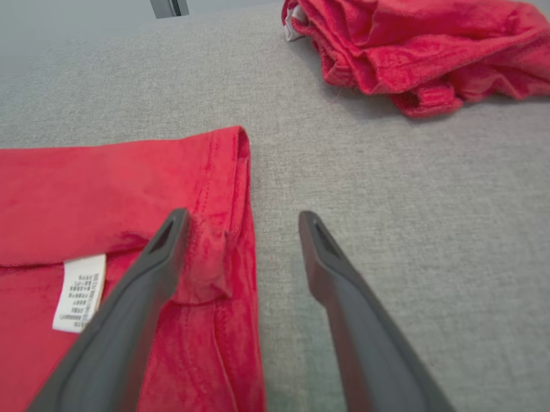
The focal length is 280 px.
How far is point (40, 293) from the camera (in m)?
0.13
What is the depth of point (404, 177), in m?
0.14
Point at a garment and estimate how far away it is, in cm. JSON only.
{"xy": [10, 210], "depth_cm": 15.2}
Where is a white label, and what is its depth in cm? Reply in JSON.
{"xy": [83, 282], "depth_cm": 11.9}
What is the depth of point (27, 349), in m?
0.11
